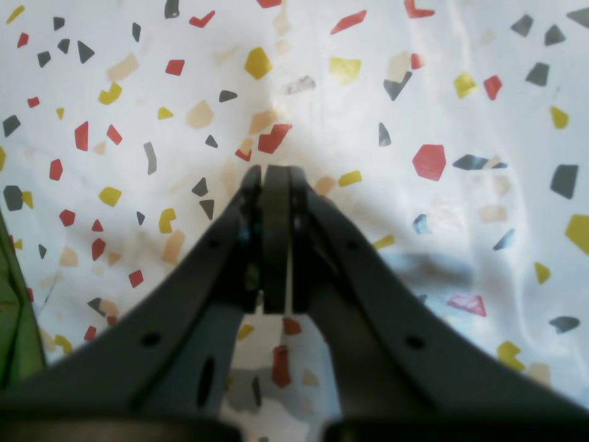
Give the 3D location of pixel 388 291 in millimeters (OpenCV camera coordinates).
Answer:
(19, 15, 71)

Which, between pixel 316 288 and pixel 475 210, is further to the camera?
pixel 475 210

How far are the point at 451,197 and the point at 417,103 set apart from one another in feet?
0.13

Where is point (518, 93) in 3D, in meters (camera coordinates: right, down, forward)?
(0.082, -0.047, 0.126)

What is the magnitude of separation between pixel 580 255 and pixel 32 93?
0.26 m

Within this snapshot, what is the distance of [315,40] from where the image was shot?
13.8cm

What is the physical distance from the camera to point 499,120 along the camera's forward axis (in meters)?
0.13

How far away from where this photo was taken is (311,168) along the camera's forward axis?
14.4cm

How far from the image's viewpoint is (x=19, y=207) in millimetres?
178

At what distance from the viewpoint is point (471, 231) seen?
134 millimetres

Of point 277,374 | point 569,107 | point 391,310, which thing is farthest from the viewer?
point 277,374

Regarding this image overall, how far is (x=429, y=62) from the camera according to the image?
0.429ft

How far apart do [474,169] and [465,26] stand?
2.08 inches

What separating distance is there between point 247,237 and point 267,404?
10.6cm

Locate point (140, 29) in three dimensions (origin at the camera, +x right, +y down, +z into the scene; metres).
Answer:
(-0.071, -0.088, 0.152)

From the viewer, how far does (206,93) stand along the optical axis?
0.15m

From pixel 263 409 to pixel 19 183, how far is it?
17.5cm

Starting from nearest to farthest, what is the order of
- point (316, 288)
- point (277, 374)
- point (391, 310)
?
point (391, 310) → point (316, 288) → point (277, 374)

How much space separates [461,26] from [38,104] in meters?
0.20

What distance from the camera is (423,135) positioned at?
0.13 m

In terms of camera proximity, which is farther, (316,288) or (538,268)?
(538,268)

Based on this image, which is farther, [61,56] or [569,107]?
[61,56]

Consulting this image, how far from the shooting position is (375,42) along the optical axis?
13.4 cm
